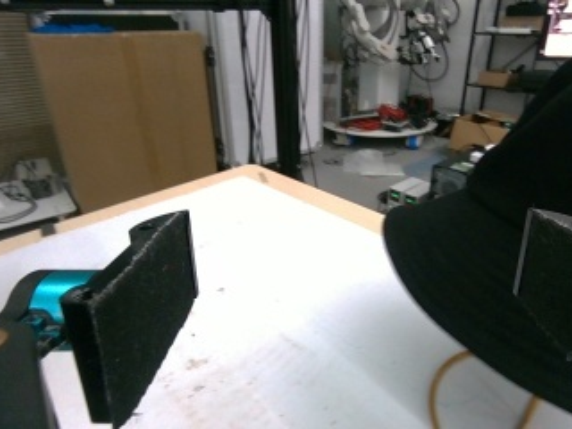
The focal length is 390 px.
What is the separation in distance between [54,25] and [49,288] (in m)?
2.118

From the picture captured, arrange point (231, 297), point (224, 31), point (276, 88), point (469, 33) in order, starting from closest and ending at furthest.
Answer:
1. point (231, 297)
2. point (276, 88)
3. point (224, 31)
4. point (469, 33)

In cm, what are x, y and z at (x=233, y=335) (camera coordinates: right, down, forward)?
(-5.5, 12.8, 41.8)

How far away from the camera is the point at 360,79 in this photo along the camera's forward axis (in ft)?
10.576

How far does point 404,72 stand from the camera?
354.4cm

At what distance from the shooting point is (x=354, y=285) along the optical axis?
0.482 meters

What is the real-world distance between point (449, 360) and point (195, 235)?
0.409 metres

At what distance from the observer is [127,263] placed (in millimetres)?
75

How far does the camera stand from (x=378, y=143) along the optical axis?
317.2cm

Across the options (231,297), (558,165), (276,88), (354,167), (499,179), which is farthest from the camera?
(354,167)

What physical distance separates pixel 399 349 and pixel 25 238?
61.7 centimetres

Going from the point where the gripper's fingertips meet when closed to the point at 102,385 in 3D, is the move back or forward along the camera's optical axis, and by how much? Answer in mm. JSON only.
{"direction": "back", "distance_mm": 44}

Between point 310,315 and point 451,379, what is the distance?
16.0 cm

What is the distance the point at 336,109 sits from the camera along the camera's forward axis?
3.188 metres

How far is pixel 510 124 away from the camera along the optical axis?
2.601 meters

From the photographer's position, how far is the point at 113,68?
6.019 feet

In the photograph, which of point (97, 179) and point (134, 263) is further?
point (97, 179)

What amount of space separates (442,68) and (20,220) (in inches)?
127.15

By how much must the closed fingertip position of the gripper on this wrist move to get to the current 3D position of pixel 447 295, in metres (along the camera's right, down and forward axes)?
(0.071, 0.038, 0.095)

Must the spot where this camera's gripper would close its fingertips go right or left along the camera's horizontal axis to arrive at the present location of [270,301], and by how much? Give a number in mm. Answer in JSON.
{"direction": "left", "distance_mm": 34}

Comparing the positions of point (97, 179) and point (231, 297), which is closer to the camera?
point (231, 297)

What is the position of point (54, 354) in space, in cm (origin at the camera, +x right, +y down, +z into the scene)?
(-23.3, 14.2, 41.0)

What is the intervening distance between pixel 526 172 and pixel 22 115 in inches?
114.65

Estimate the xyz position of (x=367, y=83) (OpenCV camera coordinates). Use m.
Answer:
(0.679, -1.091, 3.179)

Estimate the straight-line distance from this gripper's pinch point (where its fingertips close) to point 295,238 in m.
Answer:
0.482

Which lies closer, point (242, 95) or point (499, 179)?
point (499, 179)

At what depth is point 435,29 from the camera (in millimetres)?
2951
